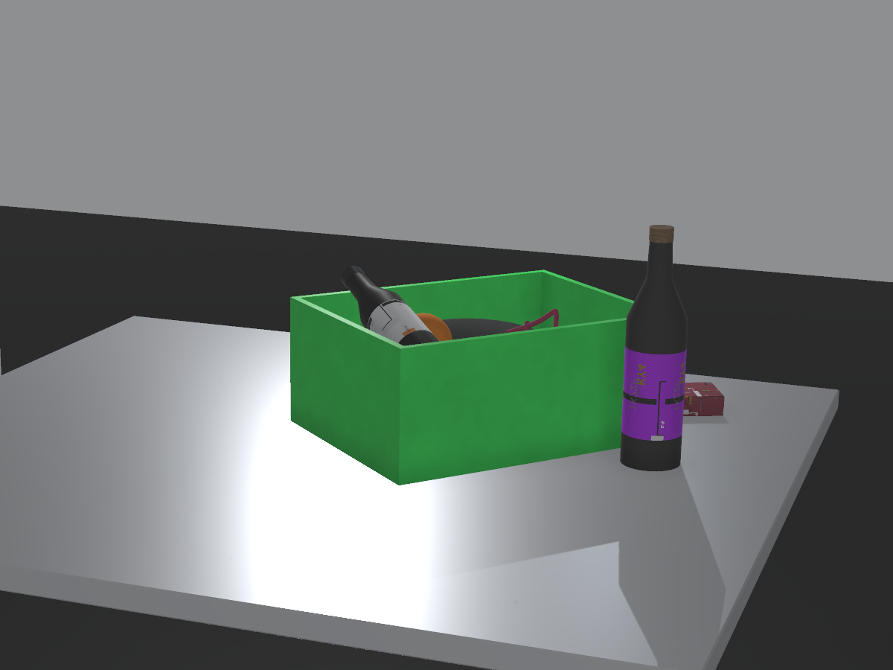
Prompt: Give me the range from the camera to the point at (603, 301). A rough figure will do.
Response: 8 ft

Prompt: Give me the range from the camera to the bottle at (655, 365). A rough figure will do.
Response: 7 ft

Prompt: Give me the range from the camera to the point at (693, 403). A rough figure will do.
Response: 8 ft

